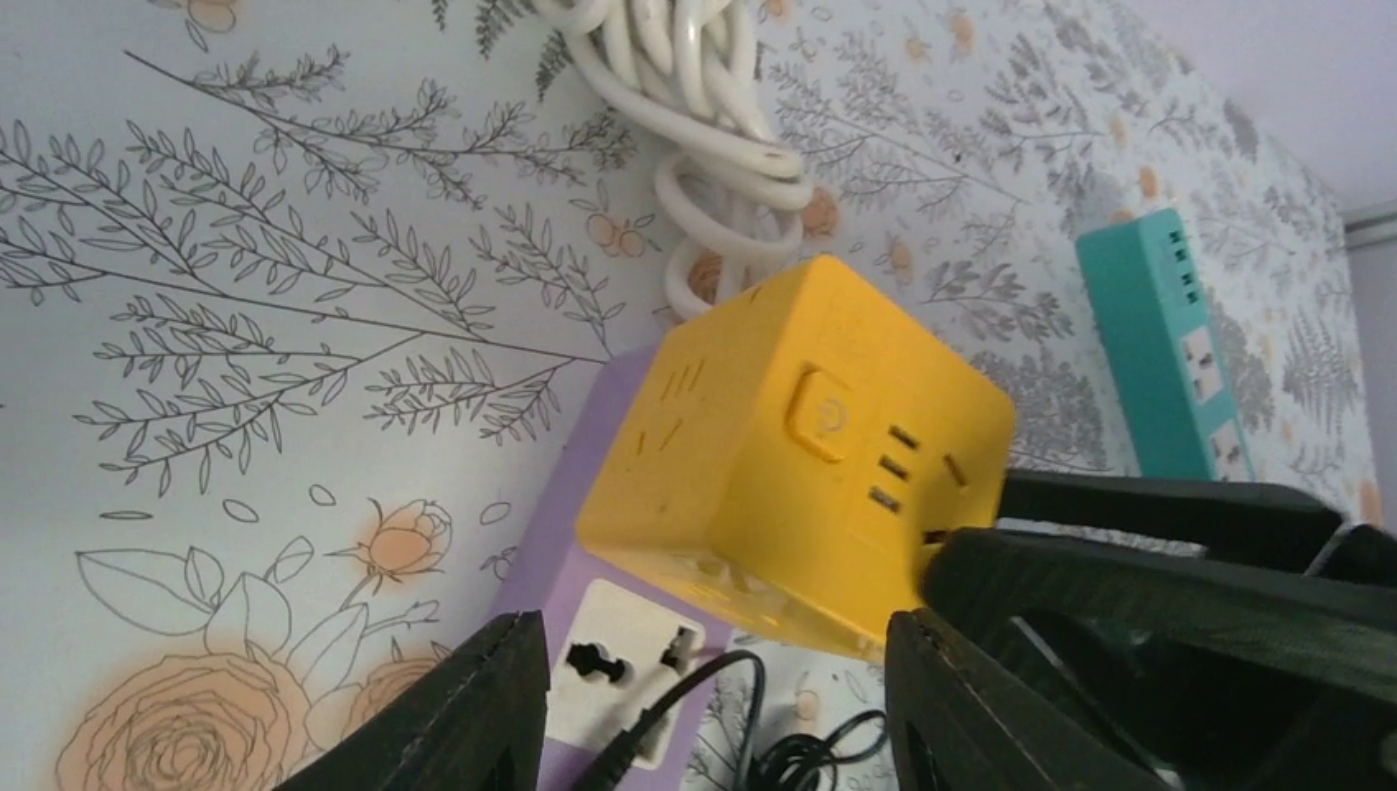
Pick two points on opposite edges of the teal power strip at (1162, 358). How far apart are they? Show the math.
Real size ~ 5.2 cm
Opposite edges: (1112, 373), (1213, 343)
Size in the image = sqrt((1213 - 1112)**2 + (373 - 343)**2) = 105 px
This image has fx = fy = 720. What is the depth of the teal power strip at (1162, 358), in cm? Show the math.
Distance = focal length * real size / size in the image = 720 * 5.2 / 105 = 35.7 cm
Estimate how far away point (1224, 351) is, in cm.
43.8
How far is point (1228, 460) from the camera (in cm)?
34.8
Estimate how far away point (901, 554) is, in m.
0.125
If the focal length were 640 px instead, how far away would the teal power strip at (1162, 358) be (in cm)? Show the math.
Distance = focal length * real size / size in the image = 640 * 5.2 / 105 = 31.7 cm
